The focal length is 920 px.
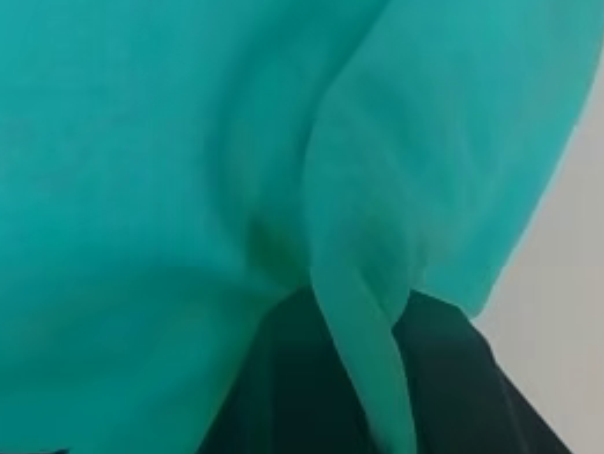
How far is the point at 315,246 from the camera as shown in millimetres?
80

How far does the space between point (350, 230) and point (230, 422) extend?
21mm

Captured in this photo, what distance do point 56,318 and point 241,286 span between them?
0.020 meters

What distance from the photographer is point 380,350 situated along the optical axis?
72 mm

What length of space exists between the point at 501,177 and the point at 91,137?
45mm

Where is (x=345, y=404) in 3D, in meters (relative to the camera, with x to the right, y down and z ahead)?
(0.003, 0.013, 0.068)

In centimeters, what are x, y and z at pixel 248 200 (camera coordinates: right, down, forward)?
(-0.6, -0.3, 9.7)

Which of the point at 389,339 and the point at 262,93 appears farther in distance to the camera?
the point at 262,93

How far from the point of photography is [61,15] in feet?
0.335

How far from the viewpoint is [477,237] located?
3.97 inches

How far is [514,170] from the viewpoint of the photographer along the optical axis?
106 mm

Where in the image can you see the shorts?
[3,91]

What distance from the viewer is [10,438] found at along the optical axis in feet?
0.297

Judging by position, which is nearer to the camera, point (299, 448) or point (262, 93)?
point (299, 448)

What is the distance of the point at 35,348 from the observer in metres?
0.093

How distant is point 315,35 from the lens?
0.104 meters
